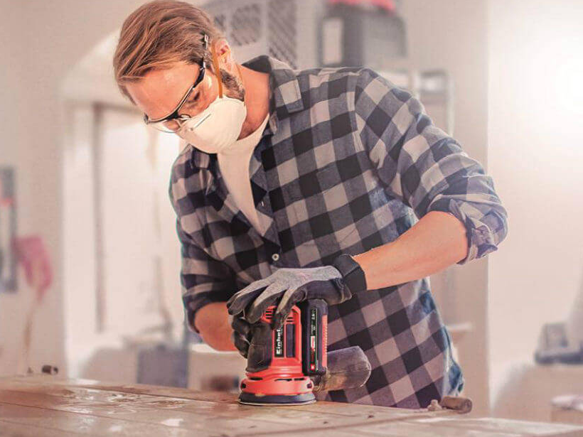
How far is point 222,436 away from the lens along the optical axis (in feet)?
3.84

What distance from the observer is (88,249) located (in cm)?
495

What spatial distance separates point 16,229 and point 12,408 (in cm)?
365

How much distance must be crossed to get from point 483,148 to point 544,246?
0.47 metres

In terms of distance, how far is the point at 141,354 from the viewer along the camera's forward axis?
469 cm

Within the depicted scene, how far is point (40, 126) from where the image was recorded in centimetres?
504

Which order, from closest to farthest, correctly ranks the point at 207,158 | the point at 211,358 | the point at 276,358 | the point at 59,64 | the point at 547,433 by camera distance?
the point at 547,433 → the point at 276,358 → the point at 207,158 → the point at 211,358 → the point at 59,64

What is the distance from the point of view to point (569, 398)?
3122mm

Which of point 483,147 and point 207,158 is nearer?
point 207,158

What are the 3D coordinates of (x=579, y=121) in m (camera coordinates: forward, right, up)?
(3.47, 1.10, 0.37)

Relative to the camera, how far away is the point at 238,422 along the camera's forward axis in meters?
1.29

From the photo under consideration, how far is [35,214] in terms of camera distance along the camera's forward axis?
16.5ft

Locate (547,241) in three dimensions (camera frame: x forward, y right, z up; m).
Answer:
(3.39, 0.96, -0.09)

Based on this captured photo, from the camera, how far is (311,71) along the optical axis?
180cm

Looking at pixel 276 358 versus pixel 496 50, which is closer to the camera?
pixel 276 358

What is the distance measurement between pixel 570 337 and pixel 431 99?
1.03 m

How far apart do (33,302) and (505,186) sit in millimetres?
2849

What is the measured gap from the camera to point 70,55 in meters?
4.84

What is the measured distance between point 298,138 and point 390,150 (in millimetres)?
199

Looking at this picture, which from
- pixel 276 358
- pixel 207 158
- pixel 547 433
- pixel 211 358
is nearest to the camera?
pixel 547 433

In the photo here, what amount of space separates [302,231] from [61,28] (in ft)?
11.6

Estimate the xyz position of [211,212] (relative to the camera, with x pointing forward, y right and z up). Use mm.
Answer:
(1882, -166, 12)

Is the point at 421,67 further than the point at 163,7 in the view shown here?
Yes
